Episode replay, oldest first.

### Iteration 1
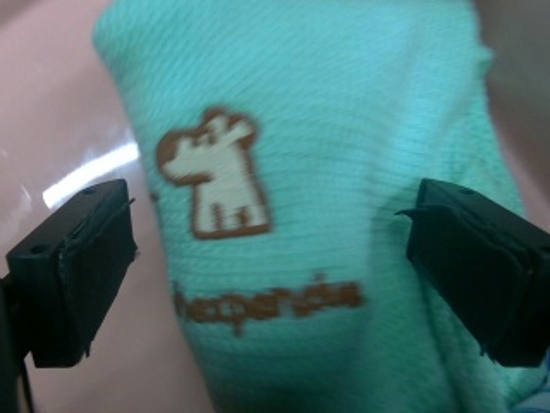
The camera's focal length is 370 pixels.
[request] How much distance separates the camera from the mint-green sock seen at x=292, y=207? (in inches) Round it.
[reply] 3 inches
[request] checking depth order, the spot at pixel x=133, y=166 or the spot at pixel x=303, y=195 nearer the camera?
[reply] the spot at pixel x=303, y=195
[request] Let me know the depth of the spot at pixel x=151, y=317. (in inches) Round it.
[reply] 5 inches

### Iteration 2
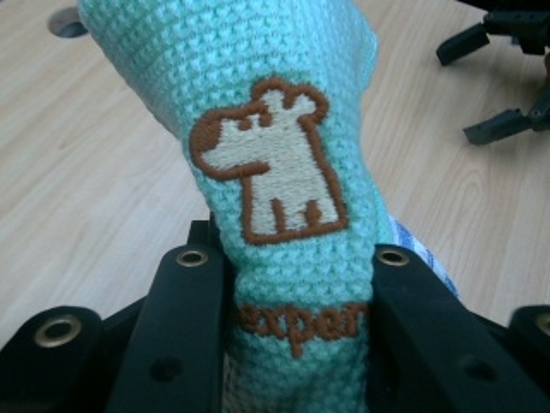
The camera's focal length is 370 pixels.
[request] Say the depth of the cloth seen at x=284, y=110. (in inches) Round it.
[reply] 3 inches

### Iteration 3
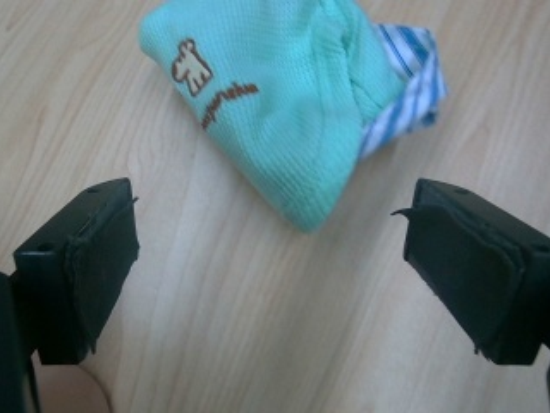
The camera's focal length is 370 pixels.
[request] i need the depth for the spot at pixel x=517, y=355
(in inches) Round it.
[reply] 3 inches
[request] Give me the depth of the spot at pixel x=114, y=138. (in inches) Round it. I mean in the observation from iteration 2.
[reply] 11 inches
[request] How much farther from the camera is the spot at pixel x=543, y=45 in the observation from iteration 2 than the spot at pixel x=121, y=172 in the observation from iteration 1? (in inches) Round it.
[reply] 7 inches

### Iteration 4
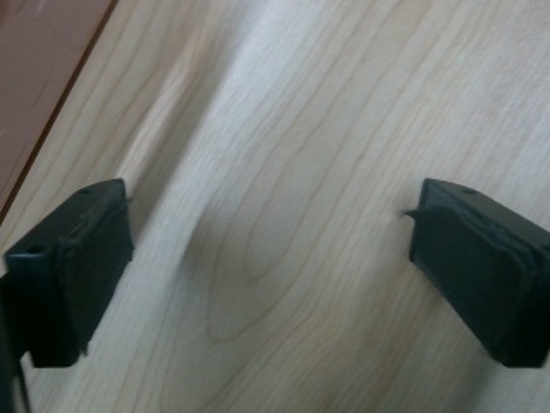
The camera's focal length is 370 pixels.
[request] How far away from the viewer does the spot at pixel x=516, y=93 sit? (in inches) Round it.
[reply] 4 inches
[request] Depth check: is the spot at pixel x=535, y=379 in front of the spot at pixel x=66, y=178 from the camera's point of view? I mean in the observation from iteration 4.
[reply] yes
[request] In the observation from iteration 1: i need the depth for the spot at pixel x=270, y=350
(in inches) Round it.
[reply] 3 inches
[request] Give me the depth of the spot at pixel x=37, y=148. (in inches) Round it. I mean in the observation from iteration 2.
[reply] 11 inches
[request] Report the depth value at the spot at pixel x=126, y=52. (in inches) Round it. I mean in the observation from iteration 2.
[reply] 3 inches
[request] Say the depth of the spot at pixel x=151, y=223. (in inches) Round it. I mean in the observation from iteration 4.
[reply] 5 inches
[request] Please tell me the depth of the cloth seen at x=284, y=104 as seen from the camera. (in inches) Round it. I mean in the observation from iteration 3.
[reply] 6 inches
